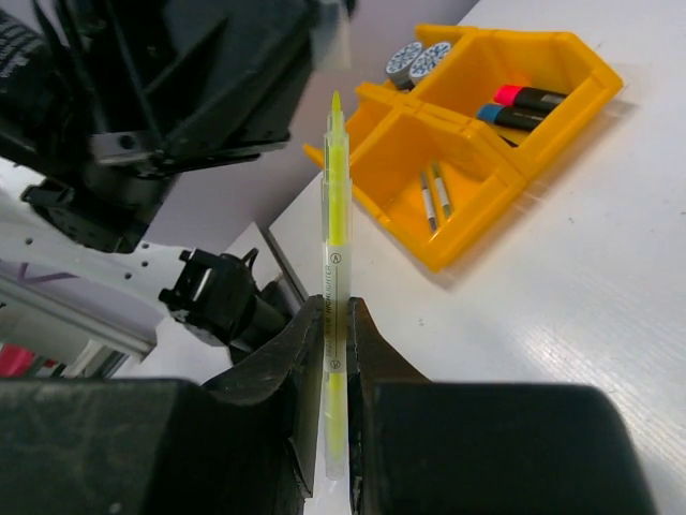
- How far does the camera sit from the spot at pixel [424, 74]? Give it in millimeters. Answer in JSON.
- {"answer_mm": 515}
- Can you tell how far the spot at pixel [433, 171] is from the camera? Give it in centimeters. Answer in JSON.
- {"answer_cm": 50.7}
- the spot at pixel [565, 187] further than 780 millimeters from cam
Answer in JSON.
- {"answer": false}
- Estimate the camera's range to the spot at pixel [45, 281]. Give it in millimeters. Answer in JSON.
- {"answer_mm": 668}
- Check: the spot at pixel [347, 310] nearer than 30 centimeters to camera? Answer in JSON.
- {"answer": true}
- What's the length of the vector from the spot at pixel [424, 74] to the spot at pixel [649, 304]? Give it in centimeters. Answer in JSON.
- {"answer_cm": 36.1}
